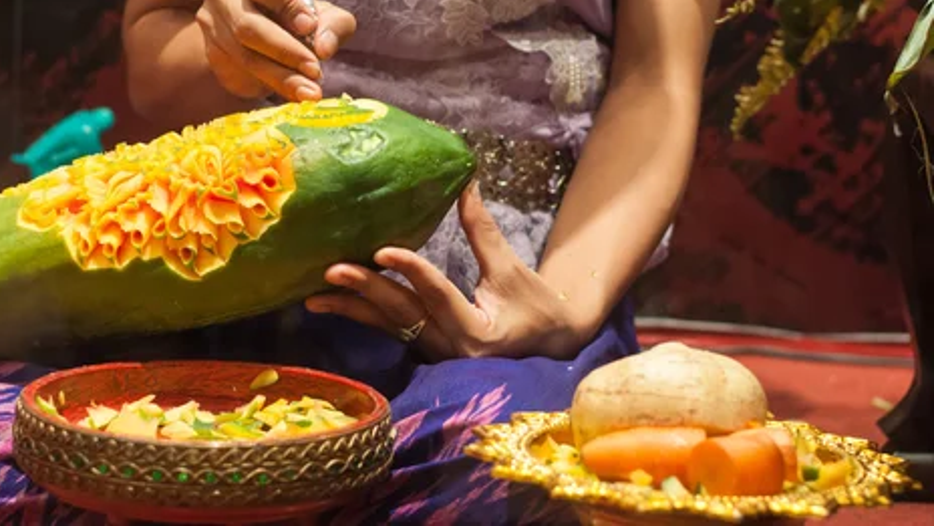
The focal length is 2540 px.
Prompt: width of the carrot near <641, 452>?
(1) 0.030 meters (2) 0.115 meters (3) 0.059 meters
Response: (1)

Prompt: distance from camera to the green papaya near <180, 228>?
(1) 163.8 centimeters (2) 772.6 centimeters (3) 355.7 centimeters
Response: (1)

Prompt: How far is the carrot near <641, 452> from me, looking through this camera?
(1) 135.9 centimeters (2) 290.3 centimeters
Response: (1)

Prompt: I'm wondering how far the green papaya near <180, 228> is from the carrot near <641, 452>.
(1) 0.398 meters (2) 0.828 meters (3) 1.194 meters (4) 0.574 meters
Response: (1)

